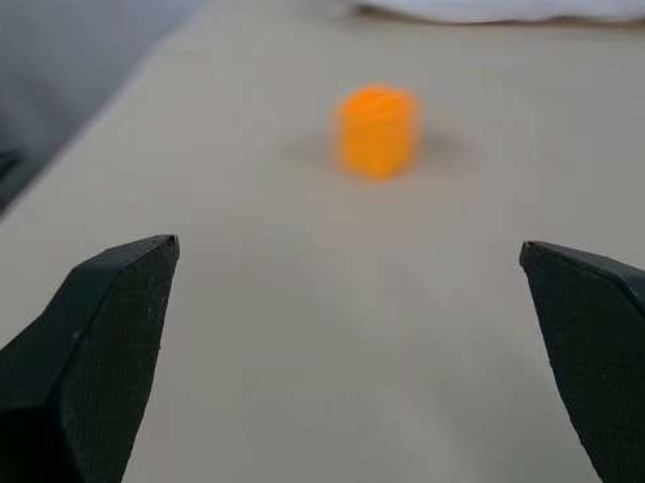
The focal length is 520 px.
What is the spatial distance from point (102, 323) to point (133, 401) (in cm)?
1.8

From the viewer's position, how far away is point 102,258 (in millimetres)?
80

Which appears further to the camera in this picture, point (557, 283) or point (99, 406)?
point (557, 283)

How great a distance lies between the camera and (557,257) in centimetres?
9.2

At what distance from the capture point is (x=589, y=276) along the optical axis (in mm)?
81

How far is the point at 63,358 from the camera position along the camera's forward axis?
60 millimetres

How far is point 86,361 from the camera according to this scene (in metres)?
0.06

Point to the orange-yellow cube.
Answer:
(375, 129)

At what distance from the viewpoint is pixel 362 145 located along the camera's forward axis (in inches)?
11.16

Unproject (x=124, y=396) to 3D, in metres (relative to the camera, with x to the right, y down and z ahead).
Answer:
(-0.029, 0.023, 0.075)

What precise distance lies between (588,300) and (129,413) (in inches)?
2.86

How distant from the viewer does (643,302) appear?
0.07 m

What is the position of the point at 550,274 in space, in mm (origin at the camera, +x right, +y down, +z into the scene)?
(42, 6, 94)

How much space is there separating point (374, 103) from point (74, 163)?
21.0 cm

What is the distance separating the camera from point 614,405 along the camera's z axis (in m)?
0.07
